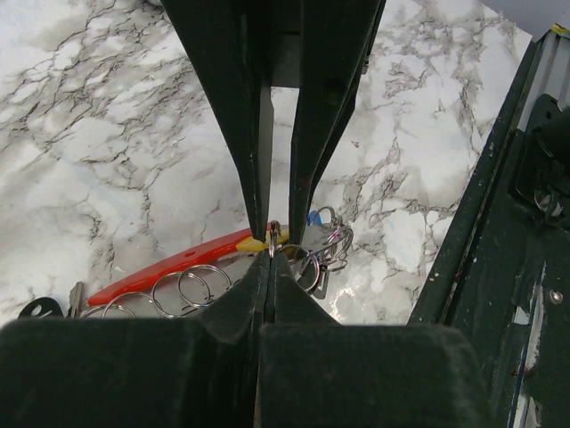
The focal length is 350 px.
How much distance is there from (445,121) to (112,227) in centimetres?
33.3

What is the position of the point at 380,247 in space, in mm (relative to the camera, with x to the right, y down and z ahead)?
(72, 23, 270)

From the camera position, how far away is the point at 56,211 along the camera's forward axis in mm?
216

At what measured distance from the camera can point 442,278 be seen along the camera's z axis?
0.912ft

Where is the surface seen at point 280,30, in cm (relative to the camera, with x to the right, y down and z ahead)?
(-0.3, -6.9, 12.9)

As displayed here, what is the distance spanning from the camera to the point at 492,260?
0.298m

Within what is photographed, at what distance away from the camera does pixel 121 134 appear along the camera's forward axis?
253mm

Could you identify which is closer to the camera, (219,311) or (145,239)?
(219,311)

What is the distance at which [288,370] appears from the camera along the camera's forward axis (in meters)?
0.031

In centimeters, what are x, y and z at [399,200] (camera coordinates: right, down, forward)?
(9.6, -1.5, 29.8)

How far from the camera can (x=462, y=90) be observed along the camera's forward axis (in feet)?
1.324

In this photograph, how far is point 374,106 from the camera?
0.345 m

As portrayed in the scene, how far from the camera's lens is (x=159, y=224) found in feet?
0.756

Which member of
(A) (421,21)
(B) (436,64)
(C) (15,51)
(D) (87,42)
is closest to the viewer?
(C) (15,51)

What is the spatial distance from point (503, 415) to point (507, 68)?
426 millimetres

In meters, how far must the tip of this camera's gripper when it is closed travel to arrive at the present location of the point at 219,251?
0.066

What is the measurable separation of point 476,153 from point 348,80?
303 mm

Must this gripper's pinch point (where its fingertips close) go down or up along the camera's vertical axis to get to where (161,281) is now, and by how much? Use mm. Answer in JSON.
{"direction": "down", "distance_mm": 20}

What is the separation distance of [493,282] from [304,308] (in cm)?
26.2

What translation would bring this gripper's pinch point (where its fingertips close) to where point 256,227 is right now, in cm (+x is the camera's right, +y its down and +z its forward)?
(-0.8, -1.4, 1.4)

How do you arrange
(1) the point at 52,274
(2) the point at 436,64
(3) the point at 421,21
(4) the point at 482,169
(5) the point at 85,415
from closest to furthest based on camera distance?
(5) the point at 85,415, (1) the point at 52,274, (4) the point at 482,169, (2) the point at 436,64, (3) the point at 421,21

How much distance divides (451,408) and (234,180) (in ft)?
0.798

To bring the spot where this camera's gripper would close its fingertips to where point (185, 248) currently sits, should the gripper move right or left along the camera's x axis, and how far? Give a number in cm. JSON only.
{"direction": "left", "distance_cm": 6.0}

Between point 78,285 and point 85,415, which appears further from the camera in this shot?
point 78,285

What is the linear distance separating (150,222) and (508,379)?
0.274 m

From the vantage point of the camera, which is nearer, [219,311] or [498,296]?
[219,311]

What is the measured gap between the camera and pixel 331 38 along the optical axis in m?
0.099
